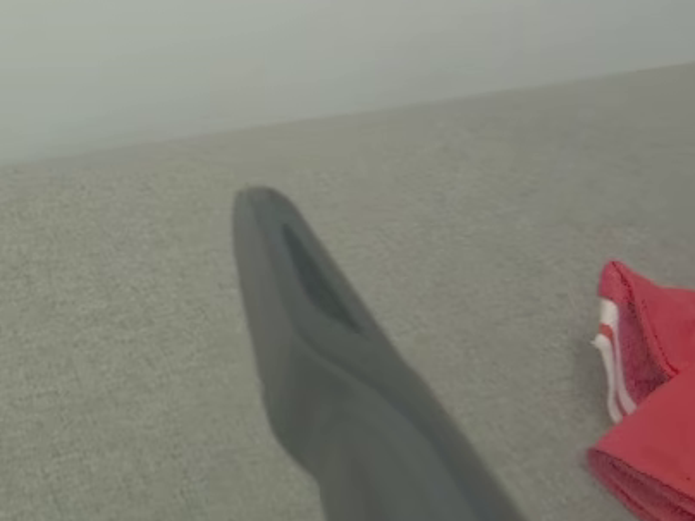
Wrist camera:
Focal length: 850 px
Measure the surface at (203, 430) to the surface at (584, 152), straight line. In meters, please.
about 0.277 m

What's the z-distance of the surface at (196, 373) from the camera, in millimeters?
about 298 mm

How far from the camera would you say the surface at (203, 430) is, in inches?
about 10.9 in

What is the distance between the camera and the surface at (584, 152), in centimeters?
about 47.4 cm

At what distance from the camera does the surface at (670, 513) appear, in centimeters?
about 27.6 cm

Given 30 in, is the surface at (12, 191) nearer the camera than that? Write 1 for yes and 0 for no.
1

